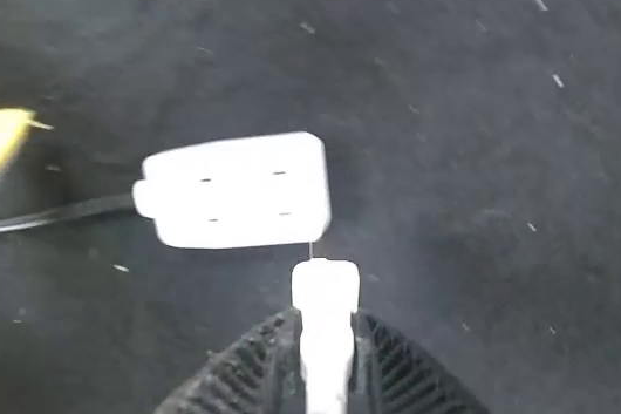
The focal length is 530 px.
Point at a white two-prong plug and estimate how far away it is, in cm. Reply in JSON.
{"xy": [325, 290], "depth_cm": 13.5}
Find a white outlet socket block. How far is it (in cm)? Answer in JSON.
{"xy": [237, 190], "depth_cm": 14.9}
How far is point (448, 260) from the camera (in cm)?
17.7
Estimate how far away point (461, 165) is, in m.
0.167
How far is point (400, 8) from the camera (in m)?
0.152
